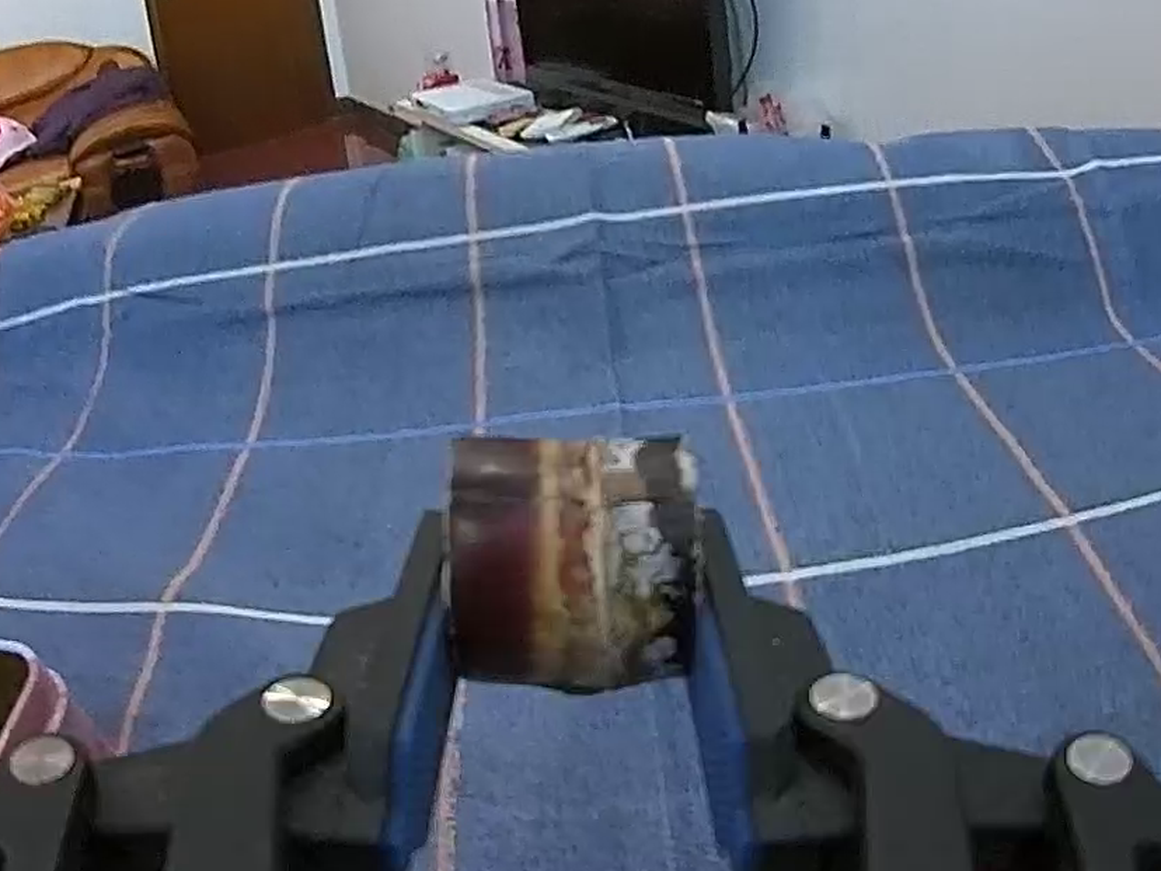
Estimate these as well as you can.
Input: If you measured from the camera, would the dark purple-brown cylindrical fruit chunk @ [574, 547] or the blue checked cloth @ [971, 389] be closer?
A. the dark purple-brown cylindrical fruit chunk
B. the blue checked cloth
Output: A.
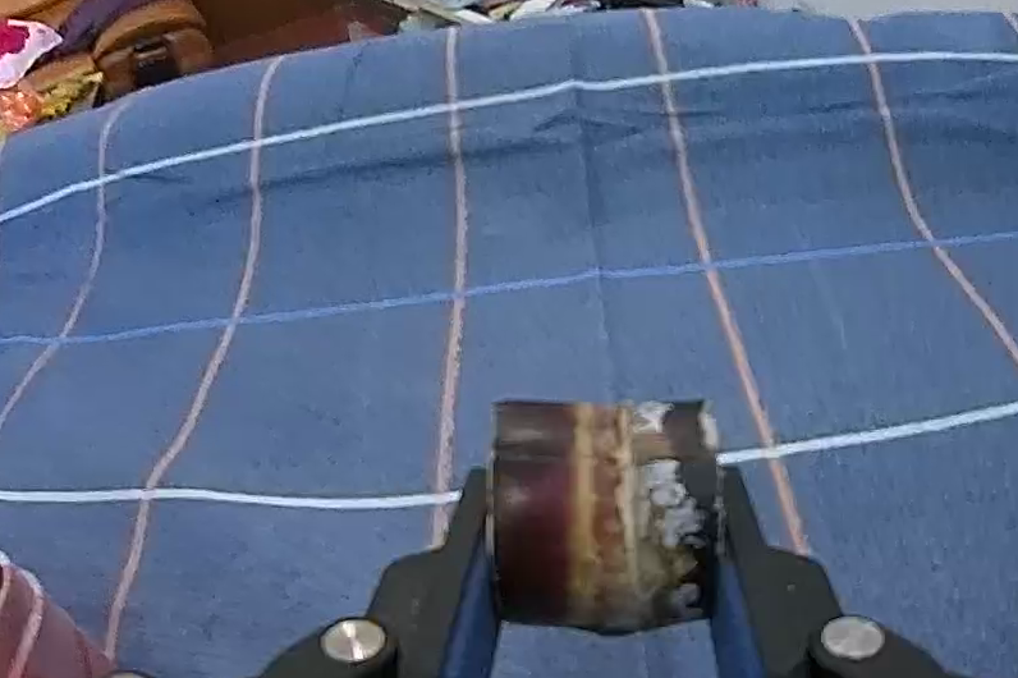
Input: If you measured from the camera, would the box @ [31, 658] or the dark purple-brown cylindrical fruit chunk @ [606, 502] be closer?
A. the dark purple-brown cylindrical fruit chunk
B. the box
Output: A.
